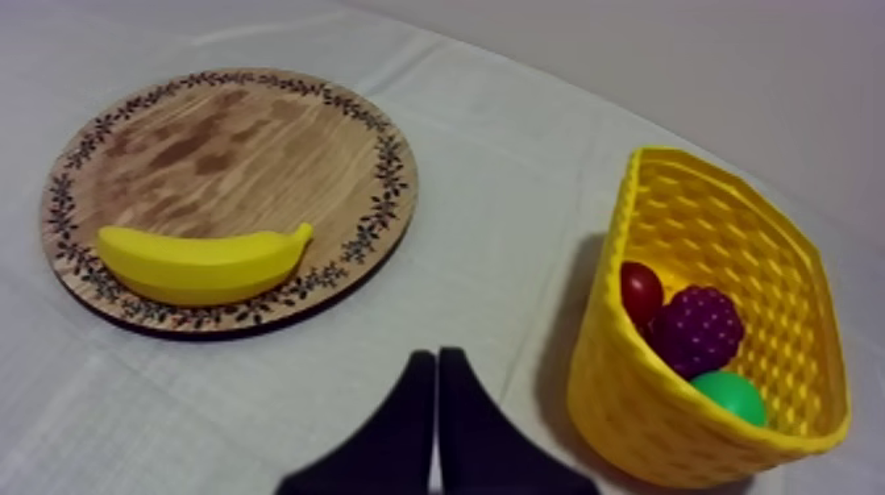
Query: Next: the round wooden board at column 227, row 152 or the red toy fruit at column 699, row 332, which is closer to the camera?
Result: red toy fruit
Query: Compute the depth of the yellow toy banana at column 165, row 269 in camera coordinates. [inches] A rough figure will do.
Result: 10
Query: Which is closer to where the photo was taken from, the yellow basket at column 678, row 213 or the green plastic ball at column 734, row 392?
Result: green plastic ball
